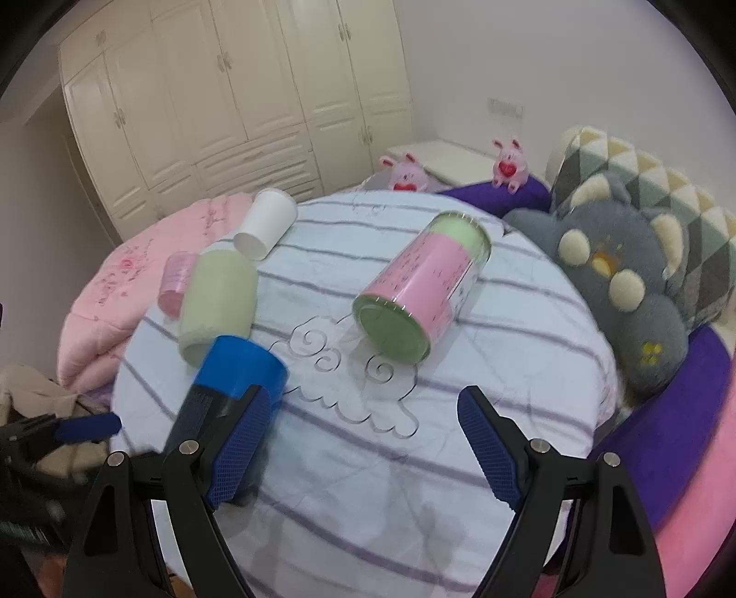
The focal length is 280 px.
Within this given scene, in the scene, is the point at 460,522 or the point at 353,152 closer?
the point at 460,522

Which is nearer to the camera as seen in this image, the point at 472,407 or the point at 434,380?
the point at 472,407

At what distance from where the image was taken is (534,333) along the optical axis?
202mm

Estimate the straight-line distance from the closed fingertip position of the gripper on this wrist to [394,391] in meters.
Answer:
0.072

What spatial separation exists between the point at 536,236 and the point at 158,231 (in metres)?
1.525

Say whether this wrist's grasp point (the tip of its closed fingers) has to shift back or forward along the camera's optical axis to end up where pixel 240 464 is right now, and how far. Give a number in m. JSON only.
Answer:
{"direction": "back", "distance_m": 0.049}

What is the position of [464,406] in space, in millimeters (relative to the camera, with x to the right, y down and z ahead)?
(40, 36, 105)

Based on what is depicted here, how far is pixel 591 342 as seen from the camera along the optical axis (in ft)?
0.618

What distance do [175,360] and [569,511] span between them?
1.213 ft

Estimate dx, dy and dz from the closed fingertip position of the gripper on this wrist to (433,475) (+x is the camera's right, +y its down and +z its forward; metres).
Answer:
(0.041, 0.060, 0.019)

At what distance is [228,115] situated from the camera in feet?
4.287

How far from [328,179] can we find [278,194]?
5.542ft

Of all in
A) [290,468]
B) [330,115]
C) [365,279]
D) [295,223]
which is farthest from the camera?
[330,115]

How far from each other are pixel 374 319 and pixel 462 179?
1082 millimetres

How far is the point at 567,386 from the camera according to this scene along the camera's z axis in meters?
0.166

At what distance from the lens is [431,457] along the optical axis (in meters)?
0.157

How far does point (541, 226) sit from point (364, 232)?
21.35 inches

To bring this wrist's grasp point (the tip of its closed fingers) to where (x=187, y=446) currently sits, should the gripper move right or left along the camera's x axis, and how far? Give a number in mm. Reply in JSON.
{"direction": "left", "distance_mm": 55}

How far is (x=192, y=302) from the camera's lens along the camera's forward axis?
21.8 centimetres

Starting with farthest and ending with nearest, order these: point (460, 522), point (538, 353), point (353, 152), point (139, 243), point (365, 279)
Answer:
1. point (353, 152)
2. point (139, 243)
3. point (365, 279)
4. point (538, 353)
5. point (460, 522)

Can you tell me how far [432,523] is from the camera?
127mm

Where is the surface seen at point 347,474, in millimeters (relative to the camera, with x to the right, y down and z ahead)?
(-10, 100, 159)

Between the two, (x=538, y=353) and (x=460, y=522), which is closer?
(x=460, y=522)

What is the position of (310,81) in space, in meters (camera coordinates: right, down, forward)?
(-0.342, -1.494, 1.331)

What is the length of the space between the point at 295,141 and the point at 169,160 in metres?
0.875

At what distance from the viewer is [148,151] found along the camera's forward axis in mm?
1221

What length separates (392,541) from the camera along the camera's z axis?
0.124 meters
